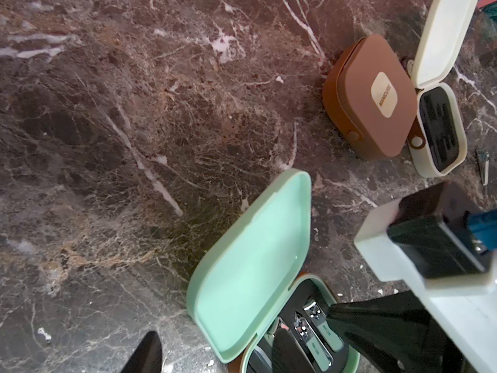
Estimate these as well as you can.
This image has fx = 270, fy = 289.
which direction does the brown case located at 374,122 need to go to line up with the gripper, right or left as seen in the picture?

Left

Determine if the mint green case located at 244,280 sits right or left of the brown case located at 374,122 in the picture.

Left

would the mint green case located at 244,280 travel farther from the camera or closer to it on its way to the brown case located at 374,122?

Farther

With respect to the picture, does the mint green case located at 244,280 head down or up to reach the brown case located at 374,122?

Up

